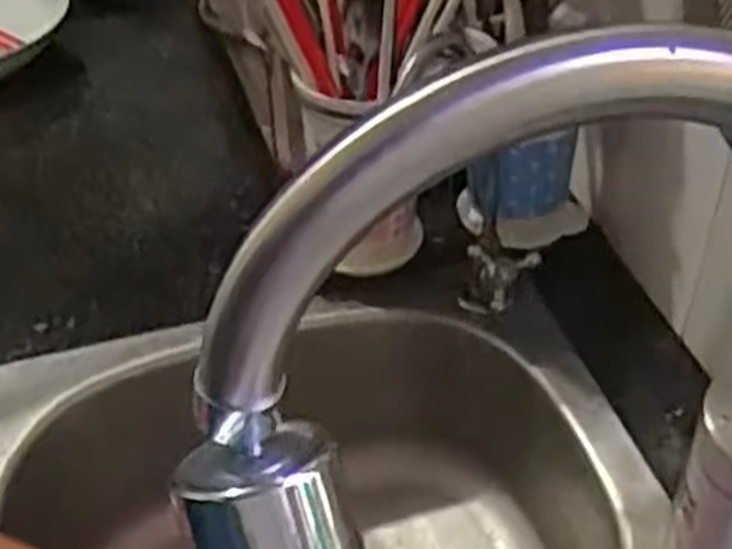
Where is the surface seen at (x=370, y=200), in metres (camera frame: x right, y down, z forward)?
(0.001, -0.016, 0.228)

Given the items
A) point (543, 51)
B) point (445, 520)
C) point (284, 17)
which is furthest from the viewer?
point (445, 520)

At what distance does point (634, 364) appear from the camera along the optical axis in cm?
69.4

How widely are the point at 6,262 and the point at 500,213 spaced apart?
381mm

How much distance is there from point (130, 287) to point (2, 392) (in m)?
0.138

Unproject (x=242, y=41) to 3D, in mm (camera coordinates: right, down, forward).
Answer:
(-112, -212, 952)

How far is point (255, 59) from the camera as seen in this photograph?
96.2 cm

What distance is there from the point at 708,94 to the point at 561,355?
450 millimetres

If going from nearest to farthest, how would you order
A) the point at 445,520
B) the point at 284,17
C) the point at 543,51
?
1. the point at 543,51
2. the point at 284,17
3. the point at 445,520

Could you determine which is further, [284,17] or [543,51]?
[284,17]

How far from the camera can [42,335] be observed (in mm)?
711

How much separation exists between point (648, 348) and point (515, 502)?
0.493ft

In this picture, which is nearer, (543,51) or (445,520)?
(543,51)

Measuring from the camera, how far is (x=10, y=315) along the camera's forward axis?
741 millimetres

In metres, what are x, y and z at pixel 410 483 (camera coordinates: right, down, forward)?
(0.034, 0.160, 0.763)

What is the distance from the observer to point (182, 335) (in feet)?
2.281

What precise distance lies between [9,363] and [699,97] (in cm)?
55.8

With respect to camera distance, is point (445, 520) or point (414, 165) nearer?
point (414, 165)

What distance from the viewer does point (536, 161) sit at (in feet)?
2.246

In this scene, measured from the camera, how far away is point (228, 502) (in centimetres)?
26.1

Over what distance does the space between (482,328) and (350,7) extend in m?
0.228

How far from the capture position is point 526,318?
0.717m

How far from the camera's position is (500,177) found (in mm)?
707
